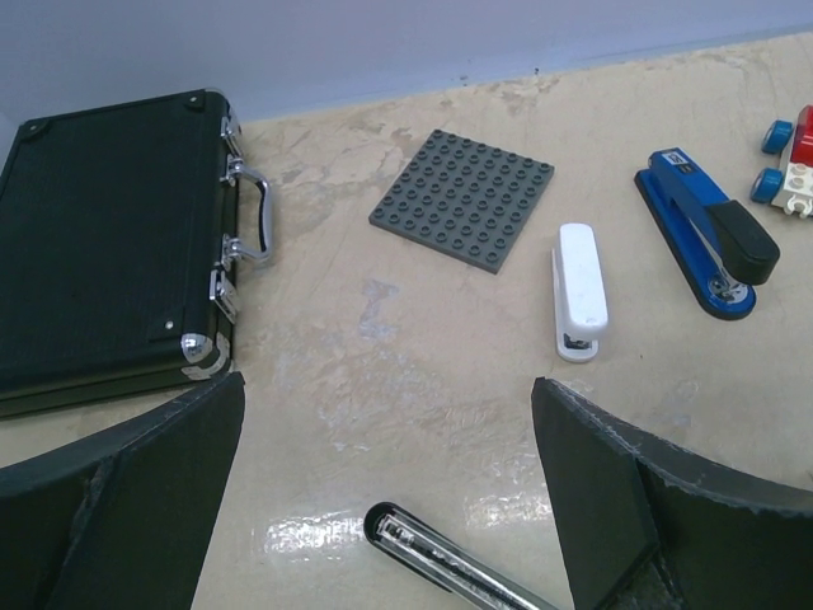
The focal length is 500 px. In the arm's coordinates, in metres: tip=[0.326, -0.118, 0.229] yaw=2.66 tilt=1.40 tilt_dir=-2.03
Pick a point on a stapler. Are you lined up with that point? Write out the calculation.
Stapler: pixel (724, 250)
Going straight down, the gripper lands at: (436, 515)
Offset right in the image ≈ 0.215 m
Offset up in the image ≈ 0.163 m
Image right, in the arm's axes = (cos(yaw), sin(yaw)) = (cos(2.66), sin(2.66)) = (-0.886, 0.463)
Image up, in the arm's axes = (-sin(yaw), cos(yaw)) = (-0.463, -0.886)
Move = offset right · image right + offset up · image up = 0.215 · (-0.886, 0.463) + 0.163 · (-0.463, -0.886) = (-0.266, -0.045) m
Target = tip + move = (0.326, -0.118) + (-0.266, -0.045) = (0.060, -0.163) m
Distance to move = √((-0.266)² + (-0.045)²) = 0.270 m
Lined up (within 0.02 m)? 0.270 ≥ 0.02, so no
